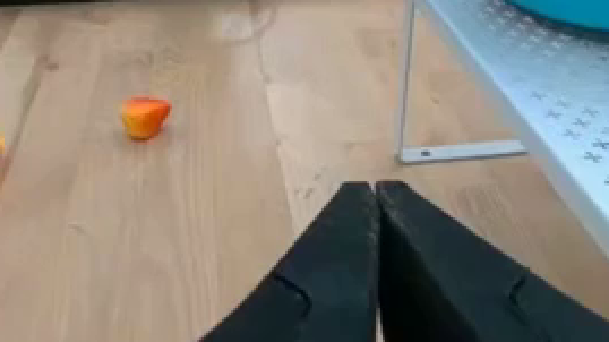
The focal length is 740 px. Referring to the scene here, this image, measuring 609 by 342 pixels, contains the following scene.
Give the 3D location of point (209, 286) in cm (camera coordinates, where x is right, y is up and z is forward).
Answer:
(-5.3, -6.3, 41.7)

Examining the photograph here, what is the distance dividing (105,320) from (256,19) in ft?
1.347

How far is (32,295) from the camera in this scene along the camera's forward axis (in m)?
0.411

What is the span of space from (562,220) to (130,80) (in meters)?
0.361

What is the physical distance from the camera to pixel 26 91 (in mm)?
602

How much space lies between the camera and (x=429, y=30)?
70.2cm

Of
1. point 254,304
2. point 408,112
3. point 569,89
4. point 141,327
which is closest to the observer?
point 254,304

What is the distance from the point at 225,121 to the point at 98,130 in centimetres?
9.5

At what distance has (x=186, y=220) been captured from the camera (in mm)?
466

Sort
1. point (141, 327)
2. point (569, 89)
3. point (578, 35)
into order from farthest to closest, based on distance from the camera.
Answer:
point (141, 327), point (578, 35), point (569, 89)

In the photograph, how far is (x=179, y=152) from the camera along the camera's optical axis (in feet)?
1.736

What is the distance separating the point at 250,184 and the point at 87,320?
14.6cm

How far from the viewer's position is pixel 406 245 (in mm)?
84

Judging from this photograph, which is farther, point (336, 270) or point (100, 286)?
point (100, 286)

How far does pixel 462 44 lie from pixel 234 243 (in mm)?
182

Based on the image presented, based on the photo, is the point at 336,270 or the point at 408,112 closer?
the point at 336,270

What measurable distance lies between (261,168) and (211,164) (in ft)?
0.115

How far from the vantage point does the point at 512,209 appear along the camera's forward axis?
476 mm

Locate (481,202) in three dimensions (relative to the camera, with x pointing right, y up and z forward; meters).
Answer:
(0.114, -0.019, 0.482)

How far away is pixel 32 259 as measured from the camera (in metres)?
0.435

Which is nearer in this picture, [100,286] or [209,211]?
[100,286]

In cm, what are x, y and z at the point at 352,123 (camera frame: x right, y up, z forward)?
(3.6, 3.7, 56.3)

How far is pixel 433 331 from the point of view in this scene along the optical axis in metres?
0.074
